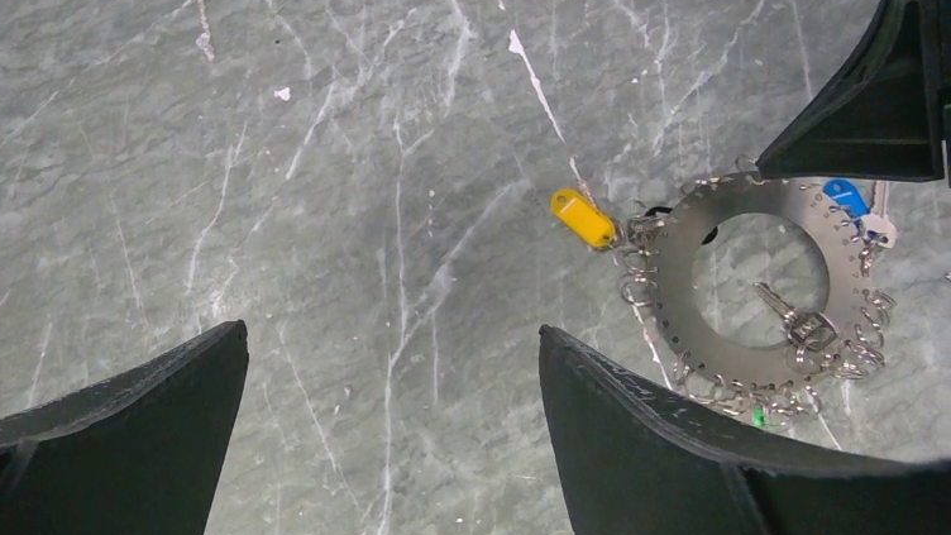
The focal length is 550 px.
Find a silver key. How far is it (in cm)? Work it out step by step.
Position in the image: (878, 225)
Edges: (873, 193), (881, 246)
Size in pixels = sqrt((881 - 873)^2 + (246 - 193)^2) = 54 px
Real size: about 3.7 cm
Distance = focal length * real size / size in pixels = 550 * 3.7 / 54 = 37.7 cm
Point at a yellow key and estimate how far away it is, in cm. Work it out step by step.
Position in the image: (577, 213)
Edges: (554, 194), (610, 241)
Size in pixels = sqrt((610 - 554)^2 + (241 - 194)^2) = 73 px
Real size: about 4.9 cm
Distance = focal length * real size / size in pixels = 550 * 4.9 / 73 = 36.9 cm
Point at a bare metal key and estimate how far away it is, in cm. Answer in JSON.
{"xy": [807, 326], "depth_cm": 34.5}
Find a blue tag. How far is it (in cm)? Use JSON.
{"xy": [841, 190], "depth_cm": 36.7}
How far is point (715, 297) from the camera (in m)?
0.353
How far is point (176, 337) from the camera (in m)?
0.358
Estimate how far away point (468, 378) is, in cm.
34.4
